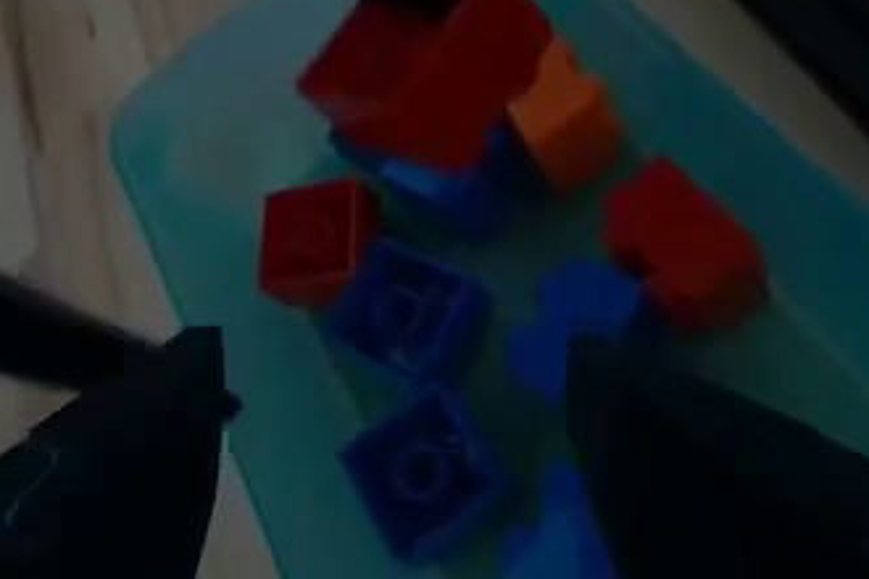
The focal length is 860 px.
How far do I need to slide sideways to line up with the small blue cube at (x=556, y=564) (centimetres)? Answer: 3.7 right
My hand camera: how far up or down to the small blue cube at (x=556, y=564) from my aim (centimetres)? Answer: 7.1 down
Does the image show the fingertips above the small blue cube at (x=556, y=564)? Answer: yes
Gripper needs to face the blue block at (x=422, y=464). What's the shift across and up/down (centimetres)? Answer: 1.4 right / 7.5 down
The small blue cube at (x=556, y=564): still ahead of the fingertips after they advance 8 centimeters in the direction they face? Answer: no
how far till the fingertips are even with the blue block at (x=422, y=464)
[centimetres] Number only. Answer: 7.8
